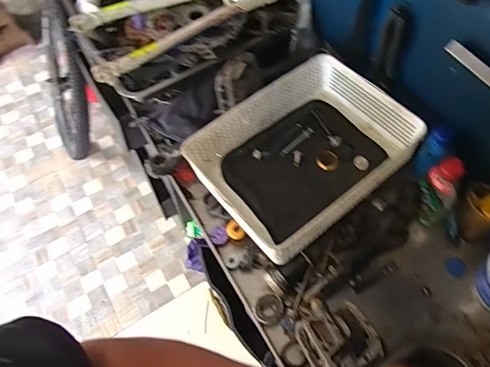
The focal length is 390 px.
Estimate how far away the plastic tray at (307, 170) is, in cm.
66.5
